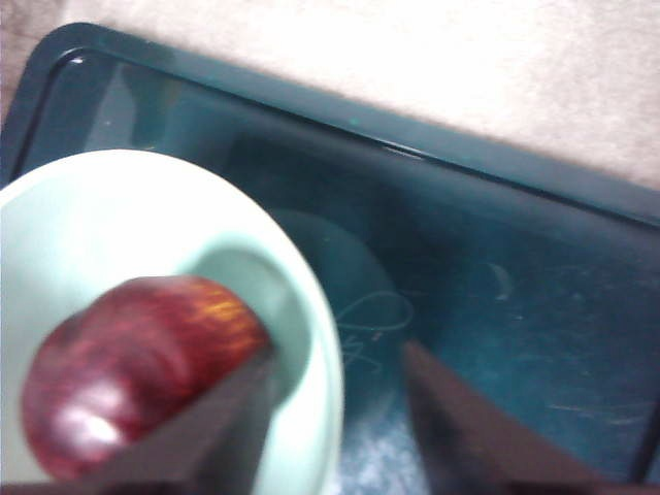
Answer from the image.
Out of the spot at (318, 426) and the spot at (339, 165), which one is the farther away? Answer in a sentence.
Of the two, the spot at (318, 426) and the spot at (339, 165), the farther is the spot at (339, 165).

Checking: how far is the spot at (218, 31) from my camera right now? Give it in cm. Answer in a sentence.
The spot at (218, 31) lies at roughly 17.7 cm from the camera.

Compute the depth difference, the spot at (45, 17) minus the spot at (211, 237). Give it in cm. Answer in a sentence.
The distance from the camera to the spot at (45, 17) exceeds that to the spot at (211, 237) by 6.2 cm.

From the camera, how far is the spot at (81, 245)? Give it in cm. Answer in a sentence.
Measured from the camera, the spot at (81, 245) is 14.3 cm away.

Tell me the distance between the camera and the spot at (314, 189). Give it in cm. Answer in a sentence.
The depth at the spot at (314, 189) is 16.2 cm.

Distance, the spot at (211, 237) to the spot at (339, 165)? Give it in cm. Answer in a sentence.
The Euclidean distance from the spot at (211, 237) to the spot at (339, 165) measures 5.2 cm.

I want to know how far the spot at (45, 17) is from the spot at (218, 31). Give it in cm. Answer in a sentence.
The actual distance between the spot at (45, 17) and the spot at (218, 31) is close to 8.2 cm.

